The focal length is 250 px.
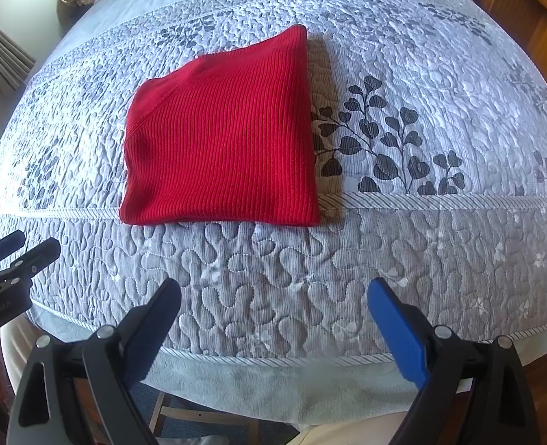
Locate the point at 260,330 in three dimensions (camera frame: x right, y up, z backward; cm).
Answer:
(-1.2, -10.1, -22.0)

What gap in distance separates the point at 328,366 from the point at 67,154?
1.760ft

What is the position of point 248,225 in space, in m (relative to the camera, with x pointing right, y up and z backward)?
(-0.024, -0.003, -0.244)

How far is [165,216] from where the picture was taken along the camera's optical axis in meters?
0.23

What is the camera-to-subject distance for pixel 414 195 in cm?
22.3

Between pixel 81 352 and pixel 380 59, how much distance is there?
15.96 inches

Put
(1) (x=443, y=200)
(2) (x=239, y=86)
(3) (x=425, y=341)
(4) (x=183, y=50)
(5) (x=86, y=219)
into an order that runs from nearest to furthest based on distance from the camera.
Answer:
(3) (x=425, y=341)
(1) (x=443, y=200)
(2) (x=239, y=86)
(5) (x=86, y=219)
(4) (x=183, y=50)

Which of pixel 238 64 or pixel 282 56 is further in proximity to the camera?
pixel 238 64

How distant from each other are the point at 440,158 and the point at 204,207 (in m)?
0.25

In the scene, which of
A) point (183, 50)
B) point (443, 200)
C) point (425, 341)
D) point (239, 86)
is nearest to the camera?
point (425, 341)

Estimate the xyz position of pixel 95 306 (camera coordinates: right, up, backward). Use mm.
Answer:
(-232, -112, -253)

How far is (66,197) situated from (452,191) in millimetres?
542

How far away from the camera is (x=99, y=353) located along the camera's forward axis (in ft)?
0.18

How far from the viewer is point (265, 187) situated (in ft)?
0.73

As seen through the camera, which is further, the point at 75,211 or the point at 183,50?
the point at 183,50

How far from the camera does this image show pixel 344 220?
0.23 m

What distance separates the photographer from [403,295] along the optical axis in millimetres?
200

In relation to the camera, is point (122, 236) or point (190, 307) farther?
point (122, 236)

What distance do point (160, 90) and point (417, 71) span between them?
362 mm

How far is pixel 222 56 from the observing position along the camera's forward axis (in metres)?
0.30

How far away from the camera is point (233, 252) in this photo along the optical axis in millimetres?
239

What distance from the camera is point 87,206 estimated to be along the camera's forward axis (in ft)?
0.97

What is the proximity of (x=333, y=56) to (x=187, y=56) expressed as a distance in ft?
0.88
